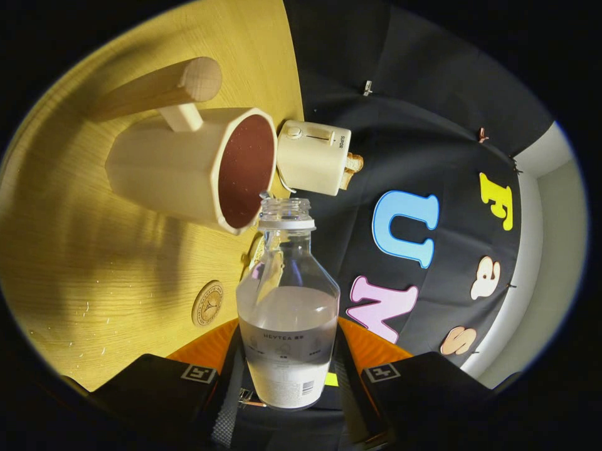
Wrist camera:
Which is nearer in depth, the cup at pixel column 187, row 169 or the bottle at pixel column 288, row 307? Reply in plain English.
It's the cup.

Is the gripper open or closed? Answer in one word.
Closed

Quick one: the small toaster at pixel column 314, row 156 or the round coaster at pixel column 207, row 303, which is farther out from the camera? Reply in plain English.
Farther: the small toaster

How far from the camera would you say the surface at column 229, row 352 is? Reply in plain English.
3.4 in, roughly.

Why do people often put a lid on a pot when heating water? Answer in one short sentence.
A lid keeps the heat in so the water boils faster.

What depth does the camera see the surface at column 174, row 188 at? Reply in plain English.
About 3.0 in from the camera.

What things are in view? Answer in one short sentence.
There is a clear bottle in a gripper, a wooden mug, a small toy toaster, a round wooden coaster and colourful letters on a black cloth.

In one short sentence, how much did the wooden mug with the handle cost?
The photo can't tell us what the mug cost.

